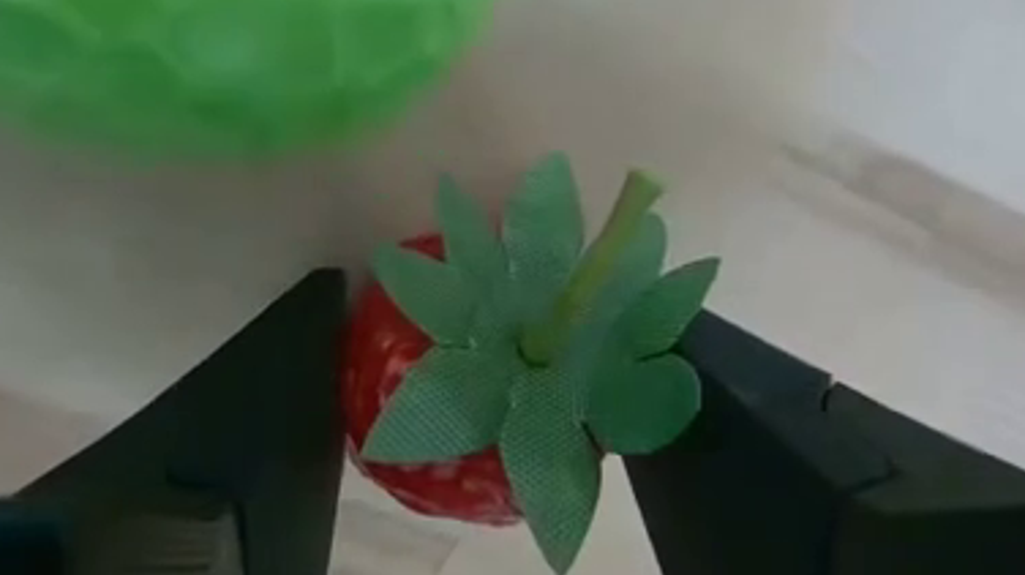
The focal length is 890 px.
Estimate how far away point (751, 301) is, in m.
0.12
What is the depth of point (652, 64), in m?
0.11
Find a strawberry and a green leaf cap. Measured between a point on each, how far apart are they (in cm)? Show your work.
Strawberry: at (483, 393), depth ≈ 8.9 cm
Green leaf cap: at (541, 350), depth ≈ 8.9 cm
Offset across the image ≈ 0.7 cm
Depth offset = 8.9 − 8.9 = 0.0 cm
Distance = √(offset across the image² + depth offset²) = √(0.7² + 0.0²) = 0.7 cm
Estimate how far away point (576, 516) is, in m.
0.09
